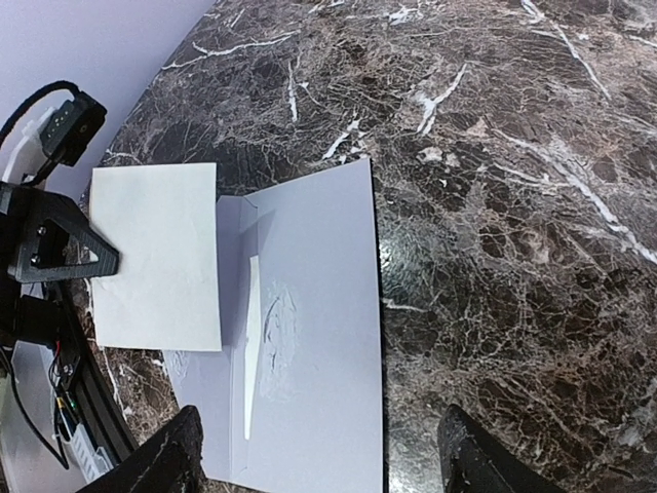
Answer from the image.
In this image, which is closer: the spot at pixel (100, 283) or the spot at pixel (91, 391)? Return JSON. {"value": "spot at pixel (100, 283)"}
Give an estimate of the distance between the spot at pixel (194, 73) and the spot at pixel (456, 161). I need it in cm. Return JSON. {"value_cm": 37}
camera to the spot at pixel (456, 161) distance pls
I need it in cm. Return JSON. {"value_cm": 20}
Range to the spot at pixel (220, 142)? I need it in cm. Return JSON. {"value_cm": 32}
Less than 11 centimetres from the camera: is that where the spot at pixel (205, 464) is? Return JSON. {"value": false}
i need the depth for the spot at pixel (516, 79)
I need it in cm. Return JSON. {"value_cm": 20}
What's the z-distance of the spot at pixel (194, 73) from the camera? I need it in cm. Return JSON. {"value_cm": 41}
